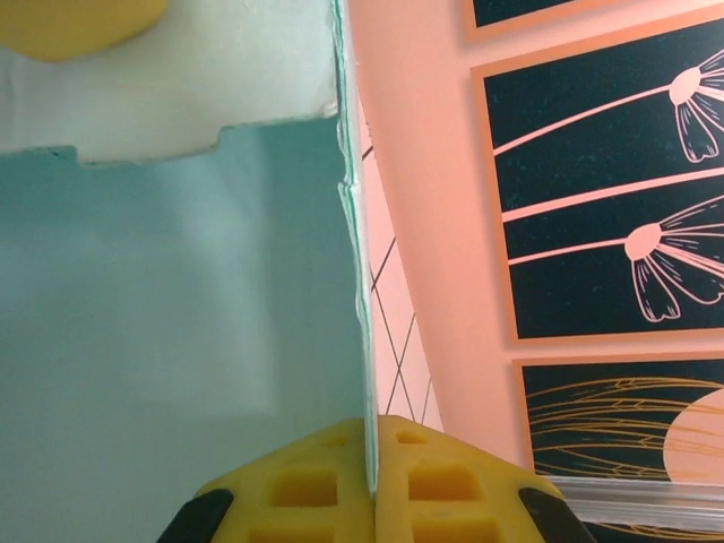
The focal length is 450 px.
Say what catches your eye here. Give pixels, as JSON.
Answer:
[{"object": "paper box", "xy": [170, 284]}]

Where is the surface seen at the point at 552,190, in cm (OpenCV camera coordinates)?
(19.6, -8.8, 45.7)

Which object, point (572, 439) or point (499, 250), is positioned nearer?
point (499, 250)

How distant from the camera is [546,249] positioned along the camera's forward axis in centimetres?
48.8

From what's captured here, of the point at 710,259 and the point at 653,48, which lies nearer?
the point at 653,48

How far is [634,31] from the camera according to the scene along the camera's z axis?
37.6 cm

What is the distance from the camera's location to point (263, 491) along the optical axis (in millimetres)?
64

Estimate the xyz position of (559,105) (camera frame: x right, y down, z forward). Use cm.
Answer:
(18.6, -16.0, 41.7)

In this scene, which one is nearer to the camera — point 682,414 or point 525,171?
point 525,171

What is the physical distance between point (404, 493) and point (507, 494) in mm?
14

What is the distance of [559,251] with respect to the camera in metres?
0.487

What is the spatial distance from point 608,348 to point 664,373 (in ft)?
0.239

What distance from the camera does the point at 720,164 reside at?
40.8cm

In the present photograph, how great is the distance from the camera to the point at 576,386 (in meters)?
0.566

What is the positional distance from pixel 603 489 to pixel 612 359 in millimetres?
226

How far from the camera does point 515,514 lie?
0.186ft

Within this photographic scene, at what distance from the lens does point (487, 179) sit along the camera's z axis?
466mm

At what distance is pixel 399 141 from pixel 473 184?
90mm
